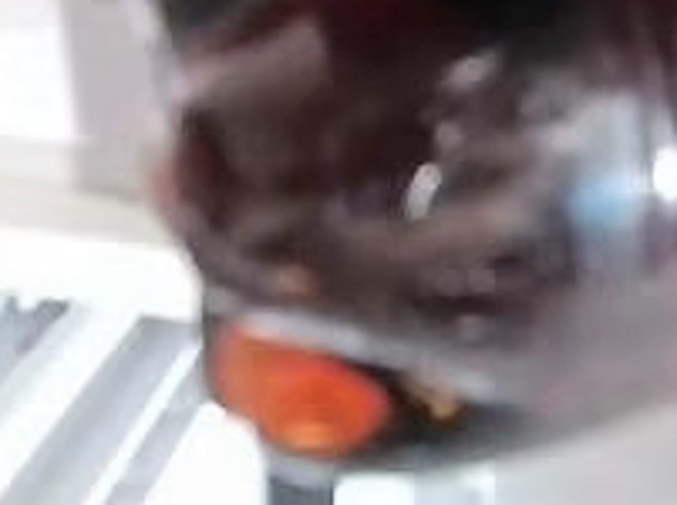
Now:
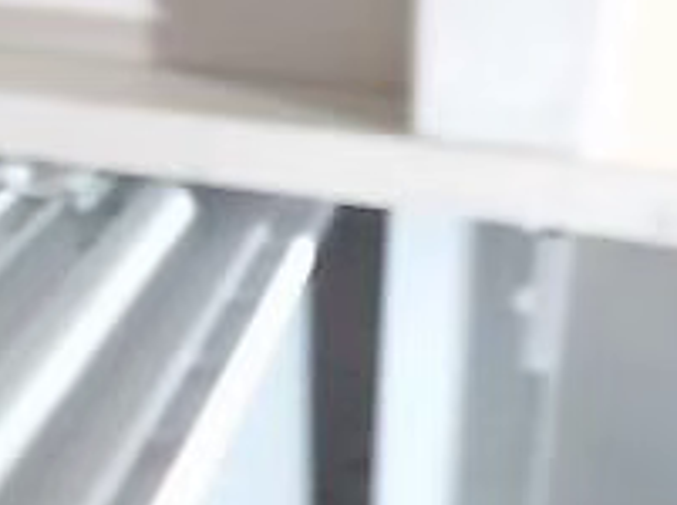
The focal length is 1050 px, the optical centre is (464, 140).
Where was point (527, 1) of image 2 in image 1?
hidden
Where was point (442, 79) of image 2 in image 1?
hidden
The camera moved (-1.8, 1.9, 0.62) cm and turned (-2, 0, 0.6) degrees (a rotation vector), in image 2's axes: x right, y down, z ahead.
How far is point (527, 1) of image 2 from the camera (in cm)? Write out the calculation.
Match in image 1: hidden, so can't triangulate
Depth by eye ≈ 18.5 cm
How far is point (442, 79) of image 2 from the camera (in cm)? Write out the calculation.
Match in image 1: hidden, so can't triangulate
Depth by eye ≈ 19.7 cm
